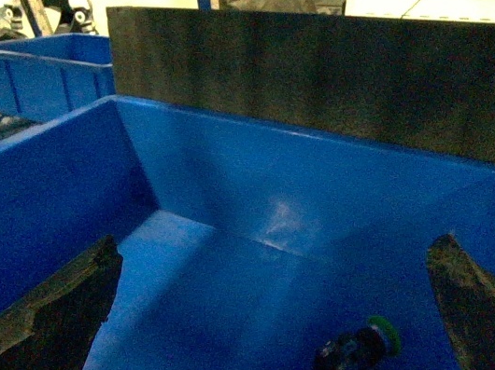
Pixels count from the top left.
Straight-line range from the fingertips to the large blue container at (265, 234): 0.375 m.
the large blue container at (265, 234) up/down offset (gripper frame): 0.241 m down.
